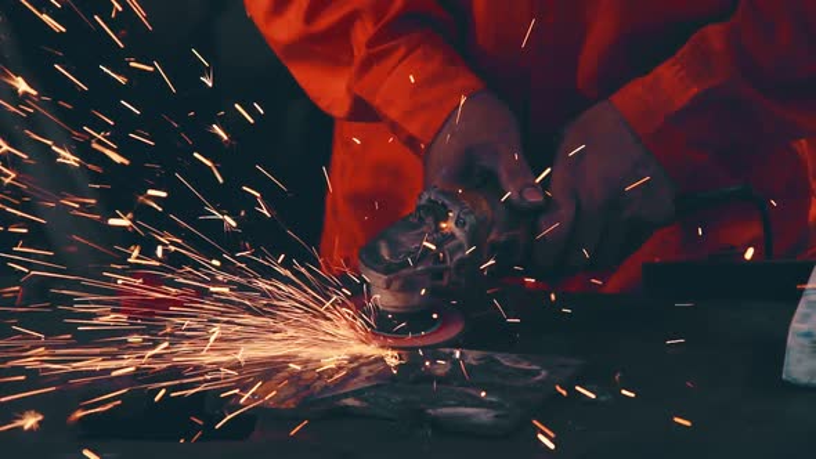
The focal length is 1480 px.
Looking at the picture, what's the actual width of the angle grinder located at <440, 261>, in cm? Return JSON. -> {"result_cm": 9.5}
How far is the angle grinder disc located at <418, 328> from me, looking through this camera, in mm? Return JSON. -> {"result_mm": 1438}
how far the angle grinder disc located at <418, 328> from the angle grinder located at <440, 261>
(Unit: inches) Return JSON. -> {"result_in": 2.9}
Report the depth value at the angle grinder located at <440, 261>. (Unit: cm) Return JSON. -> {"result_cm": 141.0}
